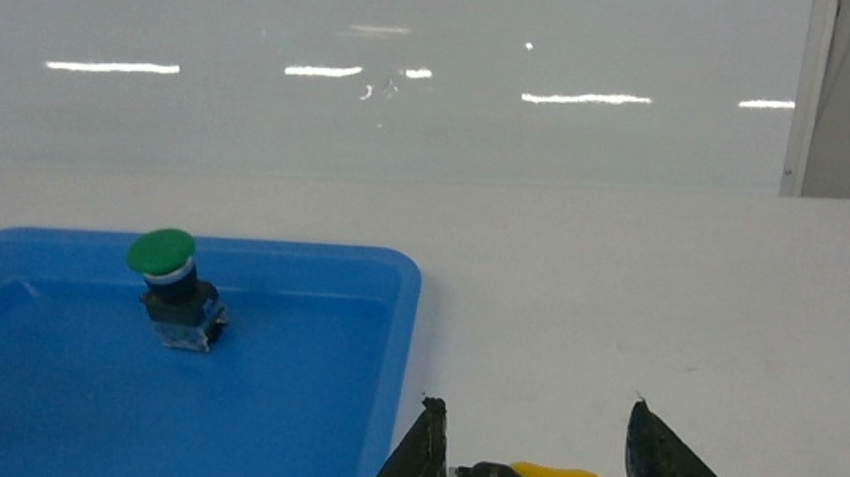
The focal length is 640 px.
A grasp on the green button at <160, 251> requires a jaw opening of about 38mm.
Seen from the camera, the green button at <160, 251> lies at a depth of 371mm.
